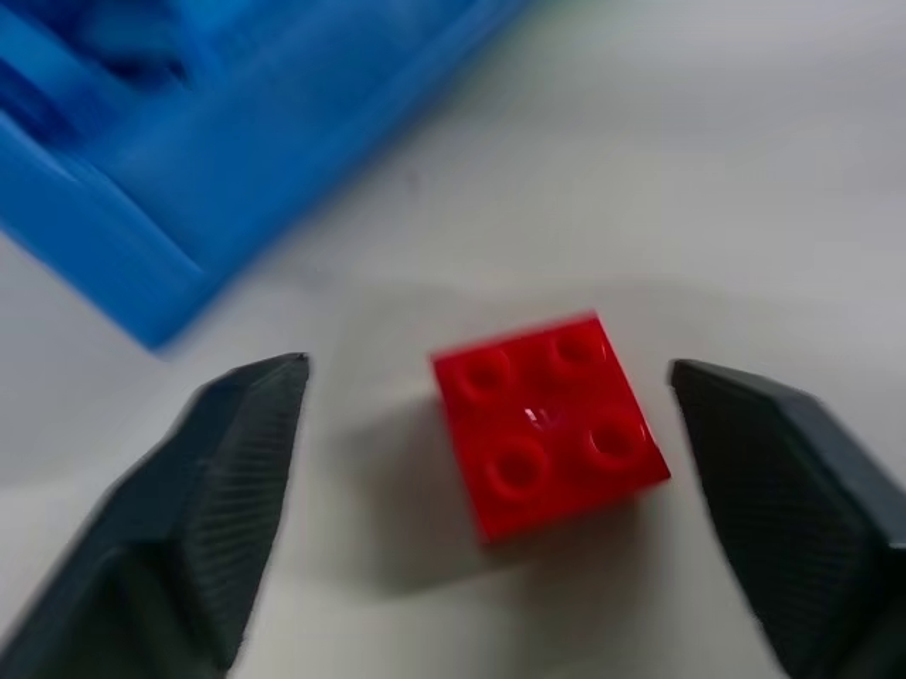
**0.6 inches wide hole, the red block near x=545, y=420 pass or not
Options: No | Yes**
No

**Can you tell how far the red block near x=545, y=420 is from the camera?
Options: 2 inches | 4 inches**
4 inches

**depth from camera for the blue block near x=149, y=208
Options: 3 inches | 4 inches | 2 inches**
4 inches

